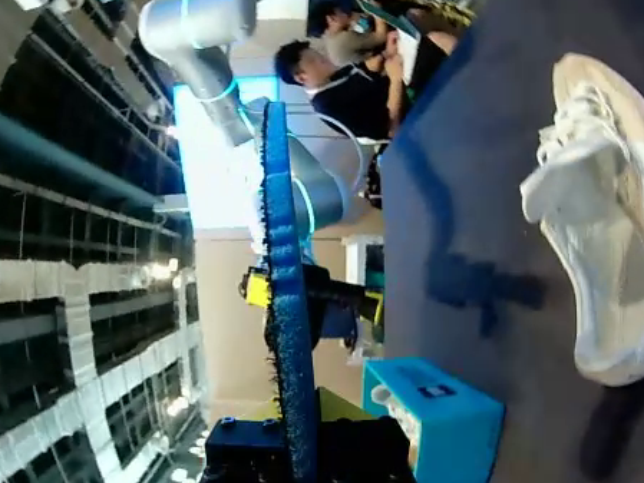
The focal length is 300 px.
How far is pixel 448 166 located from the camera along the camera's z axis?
1.835ft

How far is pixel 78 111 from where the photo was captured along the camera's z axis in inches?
141.03

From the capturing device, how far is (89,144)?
158.10 inches

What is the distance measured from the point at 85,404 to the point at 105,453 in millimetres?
1012

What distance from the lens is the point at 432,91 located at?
60.4 cm

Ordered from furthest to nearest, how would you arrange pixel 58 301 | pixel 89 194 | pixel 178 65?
pixel 89 194 > pixel 58 301 > pixel 178 65

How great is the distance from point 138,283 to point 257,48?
504.9 cm

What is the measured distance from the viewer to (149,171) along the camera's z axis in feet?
19.293

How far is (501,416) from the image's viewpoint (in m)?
0.326

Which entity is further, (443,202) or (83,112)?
(83,112)

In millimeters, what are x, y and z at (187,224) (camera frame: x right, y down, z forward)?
(-3261, -471, 6866)

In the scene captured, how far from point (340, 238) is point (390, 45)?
1.493 m

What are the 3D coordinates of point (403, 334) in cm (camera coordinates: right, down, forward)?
(22.9, 25.5, 79.4)

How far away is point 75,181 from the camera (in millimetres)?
3900

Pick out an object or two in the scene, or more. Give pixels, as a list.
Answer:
- insole [286,323]
- shoe [616,265]

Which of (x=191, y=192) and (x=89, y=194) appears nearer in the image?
(x=191, y=192)

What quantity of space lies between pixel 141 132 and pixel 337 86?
5926mm

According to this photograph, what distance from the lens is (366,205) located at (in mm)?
2278
